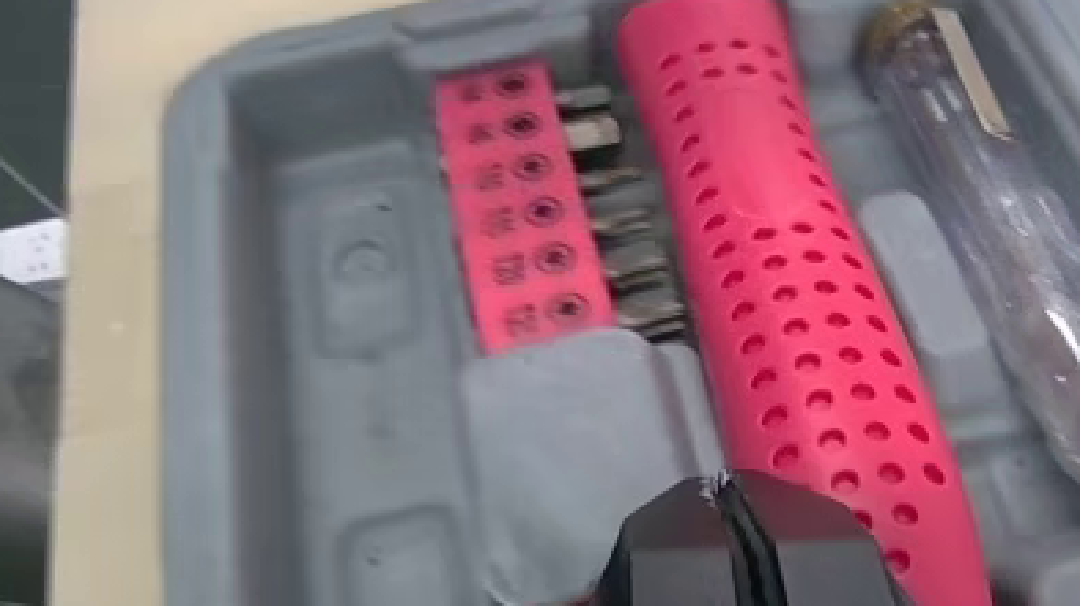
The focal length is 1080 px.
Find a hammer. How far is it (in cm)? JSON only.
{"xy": [807, 322], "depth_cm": 12.0}
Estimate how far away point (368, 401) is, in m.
0.13
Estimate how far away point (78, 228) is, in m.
0.16
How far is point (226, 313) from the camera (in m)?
0.13
